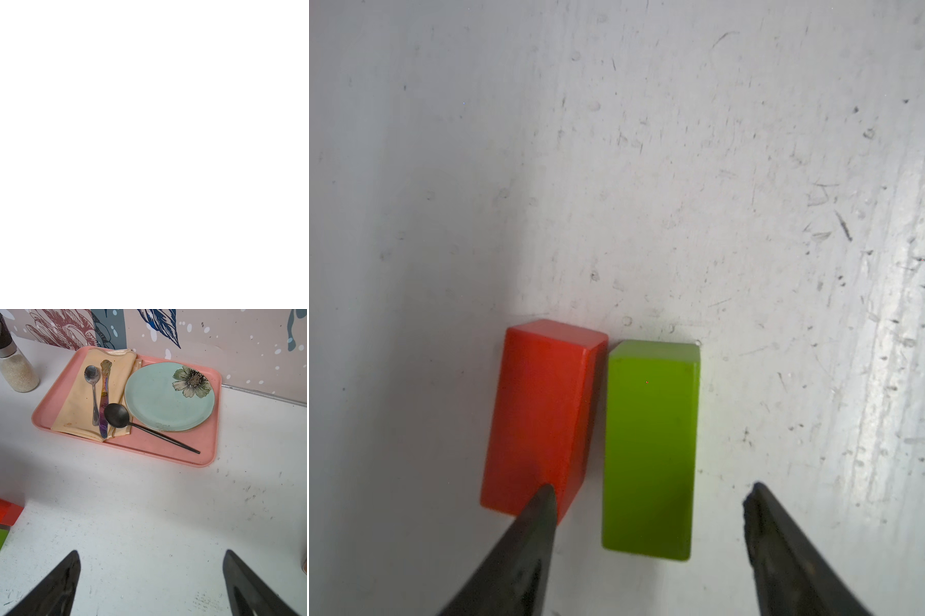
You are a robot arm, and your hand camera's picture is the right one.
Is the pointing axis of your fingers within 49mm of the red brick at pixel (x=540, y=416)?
yes
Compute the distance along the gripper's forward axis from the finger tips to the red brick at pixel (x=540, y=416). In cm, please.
2.4cm
